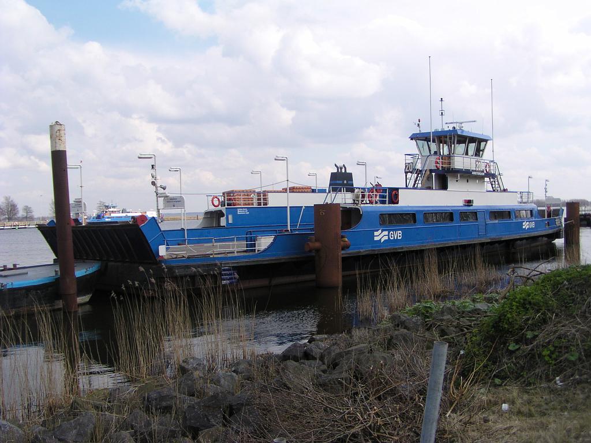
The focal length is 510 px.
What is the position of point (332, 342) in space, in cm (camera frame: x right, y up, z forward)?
(67, -221, 931)

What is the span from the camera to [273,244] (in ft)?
56.4

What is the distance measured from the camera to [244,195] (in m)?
20.5

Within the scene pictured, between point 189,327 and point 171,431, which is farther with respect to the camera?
point 189,327

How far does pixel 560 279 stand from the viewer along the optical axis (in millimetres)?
5848

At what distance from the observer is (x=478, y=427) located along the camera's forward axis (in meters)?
4.43

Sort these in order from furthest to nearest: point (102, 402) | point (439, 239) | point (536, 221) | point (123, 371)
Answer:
point (536, 221), point (439, 239), point (123, 371), point (102, 402)

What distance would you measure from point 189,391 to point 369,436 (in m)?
3.36

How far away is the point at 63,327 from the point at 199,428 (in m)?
8.55

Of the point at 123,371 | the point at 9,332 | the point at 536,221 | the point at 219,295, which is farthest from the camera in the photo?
the point at 536,221

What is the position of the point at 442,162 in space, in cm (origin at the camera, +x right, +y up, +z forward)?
(728, 293, 2536)

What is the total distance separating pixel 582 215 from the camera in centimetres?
5691

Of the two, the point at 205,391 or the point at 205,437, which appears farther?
the point at 205,391

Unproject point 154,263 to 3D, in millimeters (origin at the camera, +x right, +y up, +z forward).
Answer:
(-4290, -1272, 15547)

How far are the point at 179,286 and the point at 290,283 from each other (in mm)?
4287

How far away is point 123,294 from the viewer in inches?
658

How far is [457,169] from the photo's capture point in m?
25.3

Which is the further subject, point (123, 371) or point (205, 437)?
point (123, 371)

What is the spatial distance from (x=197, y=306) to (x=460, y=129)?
17.1 meters

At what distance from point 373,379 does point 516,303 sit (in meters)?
1.90

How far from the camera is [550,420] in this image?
436cm

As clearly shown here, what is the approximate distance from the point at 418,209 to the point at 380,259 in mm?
3323

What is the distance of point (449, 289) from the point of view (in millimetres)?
13711
